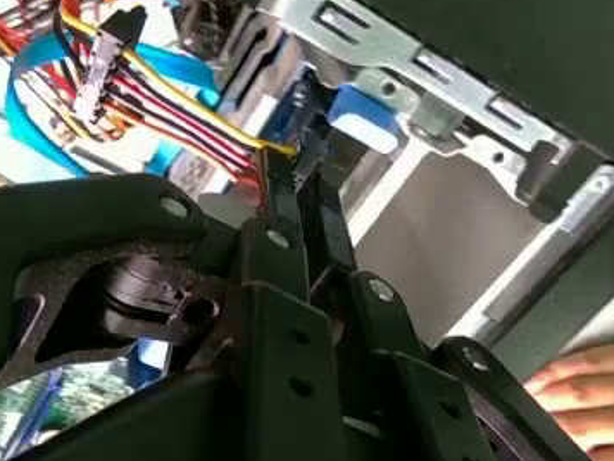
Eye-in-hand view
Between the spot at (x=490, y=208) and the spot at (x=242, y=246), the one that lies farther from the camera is the spot at (x=490, y=208).
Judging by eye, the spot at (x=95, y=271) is 10 cm from the camera.
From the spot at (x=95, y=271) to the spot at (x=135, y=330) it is 1 cm.
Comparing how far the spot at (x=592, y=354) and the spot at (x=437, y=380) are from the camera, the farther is the spot at (x=592, y=354).
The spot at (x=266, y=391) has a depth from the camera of 8 cm.
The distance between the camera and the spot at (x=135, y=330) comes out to 11 cm.
